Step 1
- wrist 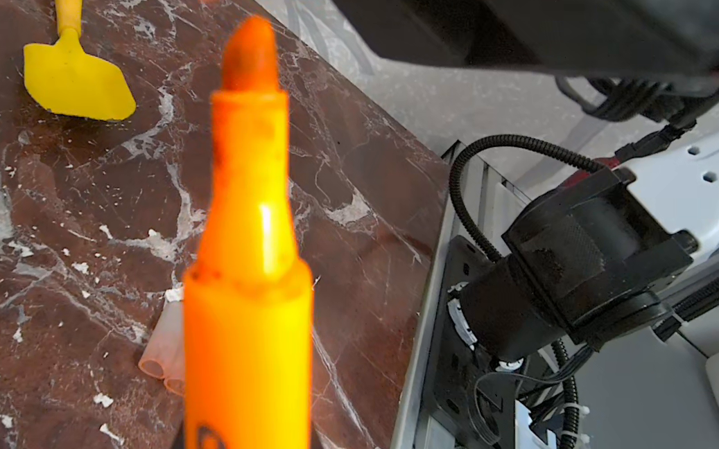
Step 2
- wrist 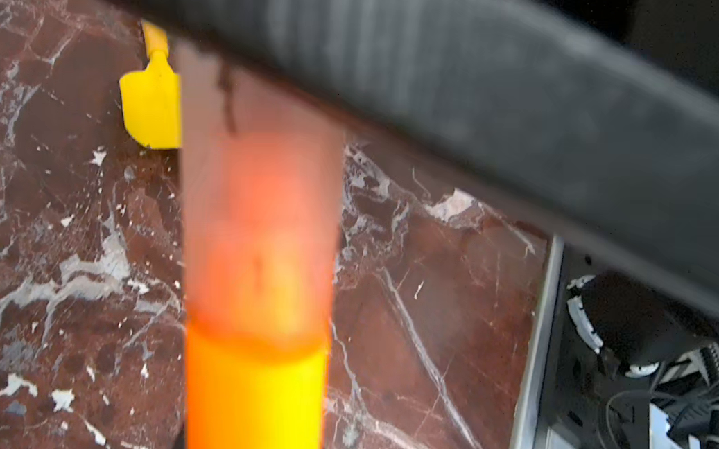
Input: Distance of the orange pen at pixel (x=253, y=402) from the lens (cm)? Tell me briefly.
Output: Its depth is about 5.1 cm.
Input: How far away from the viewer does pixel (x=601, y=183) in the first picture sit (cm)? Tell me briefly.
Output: Pixel (x=601, y=183) in the first picture sits about 33.8 cm away.
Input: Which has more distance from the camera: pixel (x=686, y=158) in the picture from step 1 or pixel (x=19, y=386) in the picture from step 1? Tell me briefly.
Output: Pixel (x=686, y=158) in the picture from step 1 is more distant.
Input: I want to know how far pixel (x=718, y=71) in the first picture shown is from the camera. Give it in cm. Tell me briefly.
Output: Its depth is about 7.0 cm.
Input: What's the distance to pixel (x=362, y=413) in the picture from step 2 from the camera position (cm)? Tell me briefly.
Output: It's about 29.0 cm away.
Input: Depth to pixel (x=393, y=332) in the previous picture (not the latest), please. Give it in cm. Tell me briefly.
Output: Its depth is about 37.2 cm.
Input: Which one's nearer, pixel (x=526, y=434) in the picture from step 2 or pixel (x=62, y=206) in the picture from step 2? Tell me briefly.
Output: Looks like pixel (x=62, y=206) in the picture from step 2.
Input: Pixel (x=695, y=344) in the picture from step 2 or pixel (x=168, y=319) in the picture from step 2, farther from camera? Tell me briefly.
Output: That's pixel (x=695, y=344) in the picture from step 2.
